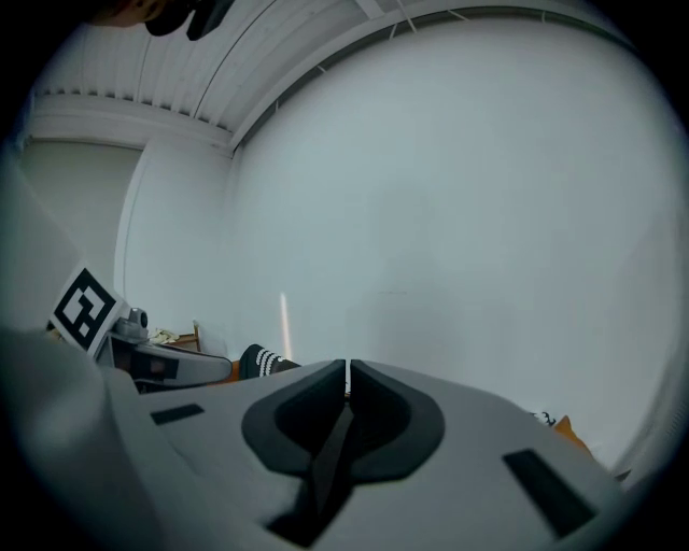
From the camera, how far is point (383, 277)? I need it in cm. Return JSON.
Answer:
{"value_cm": 52.0}
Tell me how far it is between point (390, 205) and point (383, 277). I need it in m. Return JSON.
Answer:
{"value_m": 0.244}
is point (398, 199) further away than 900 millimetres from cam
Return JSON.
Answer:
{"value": false}
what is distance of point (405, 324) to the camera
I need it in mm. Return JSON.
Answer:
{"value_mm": 474}
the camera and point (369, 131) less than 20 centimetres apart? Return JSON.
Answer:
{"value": false}
